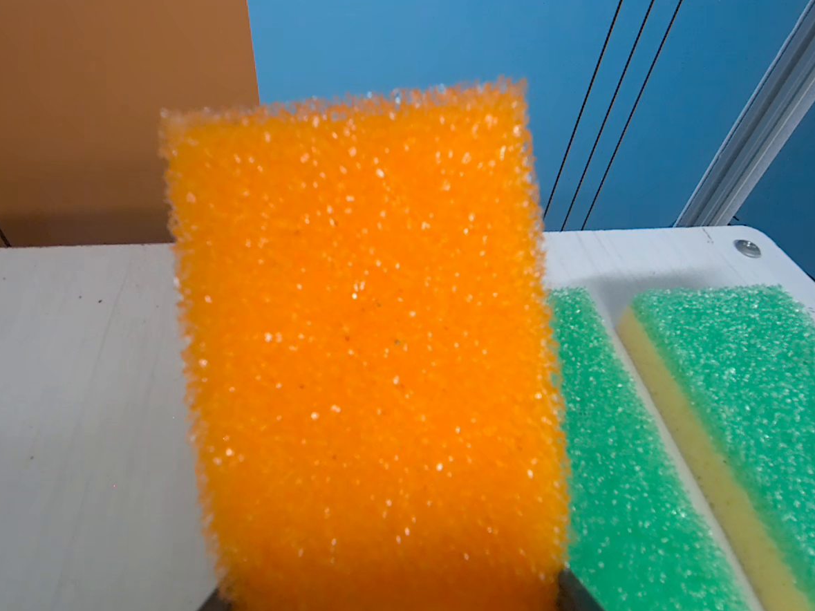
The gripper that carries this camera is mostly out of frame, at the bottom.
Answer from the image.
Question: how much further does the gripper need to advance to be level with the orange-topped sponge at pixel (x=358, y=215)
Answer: 22 mm

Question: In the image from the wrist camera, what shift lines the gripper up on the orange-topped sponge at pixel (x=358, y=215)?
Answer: left: 6 mm; up: 66 mm

